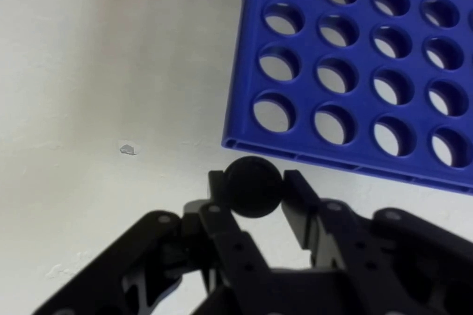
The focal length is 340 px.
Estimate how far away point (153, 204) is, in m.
0.296
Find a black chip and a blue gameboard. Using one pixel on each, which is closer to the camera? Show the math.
Black chip: pixel (253, 187), depth ≈ 16.8 cm
Blue gameboard: pixel (361, 105), depth ≈ 19.5 cm
Compare the depths: 16.8 < 19.5
Closer to the camera: black chip
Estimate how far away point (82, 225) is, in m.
0.282
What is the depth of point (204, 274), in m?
0.122
